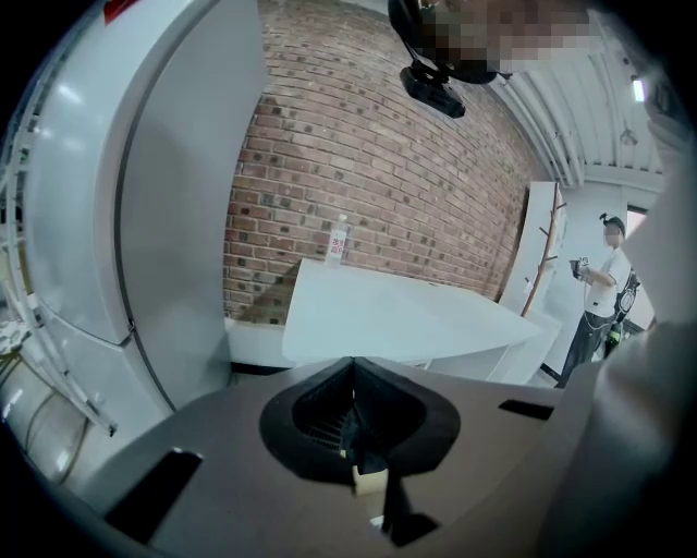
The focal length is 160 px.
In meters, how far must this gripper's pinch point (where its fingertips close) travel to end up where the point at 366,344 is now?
0.159

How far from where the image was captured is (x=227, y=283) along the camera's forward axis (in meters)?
0.666

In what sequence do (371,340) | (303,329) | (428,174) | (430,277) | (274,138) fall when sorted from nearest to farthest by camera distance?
(303,329)
(371,340)
(274,138)
(428,174)
(430,277)

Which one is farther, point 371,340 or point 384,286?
point 384,286

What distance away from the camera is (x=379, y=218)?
75.9 cm

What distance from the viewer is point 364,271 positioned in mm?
773

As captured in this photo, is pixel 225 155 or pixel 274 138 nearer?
pixel 225 155

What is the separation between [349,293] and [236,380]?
885 mm

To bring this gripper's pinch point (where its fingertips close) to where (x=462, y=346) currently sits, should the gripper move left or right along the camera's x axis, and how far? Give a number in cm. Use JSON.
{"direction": "right", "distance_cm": 24.9}

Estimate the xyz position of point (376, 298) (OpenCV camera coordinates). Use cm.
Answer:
(7.7, 5.4, 47.9)

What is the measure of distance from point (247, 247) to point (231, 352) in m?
0.584

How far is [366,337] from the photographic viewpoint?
0.915ft

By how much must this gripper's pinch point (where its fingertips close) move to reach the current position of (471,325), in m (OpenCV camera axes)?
(0.376, 0.091, 0.335)

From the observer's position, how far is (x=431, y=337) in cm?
33.0

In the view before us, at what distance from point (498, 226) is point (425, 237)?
0.782 m

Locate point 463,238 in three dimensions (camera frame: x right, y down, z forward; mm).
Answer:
(742, -273, 939)

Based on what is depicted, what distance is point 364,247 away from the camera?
79.0 centimetres

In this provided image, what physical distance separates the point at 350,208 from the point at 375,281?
349 millimetres

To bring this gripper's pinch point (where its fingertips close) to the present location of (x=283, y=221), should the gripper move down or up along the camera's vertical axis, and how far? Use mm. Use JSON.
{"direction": "up", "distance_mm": 302}

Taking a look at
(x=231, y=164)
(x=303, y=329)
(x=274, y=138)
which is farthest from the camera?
(x=274, y=138)

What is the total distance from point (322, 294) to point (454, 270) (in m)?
0.988

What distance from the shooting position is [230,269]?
2.140 feet

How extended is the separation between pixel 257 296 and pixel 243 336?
23.3 cm

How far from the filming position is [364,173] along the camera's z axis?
669 mm

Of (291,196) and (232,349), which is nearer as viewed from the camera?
(291,196)

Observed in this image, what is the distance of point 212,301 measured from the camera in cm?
52.6

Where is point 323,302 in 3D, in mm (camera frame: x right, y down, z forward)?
(-59, 51, 367)
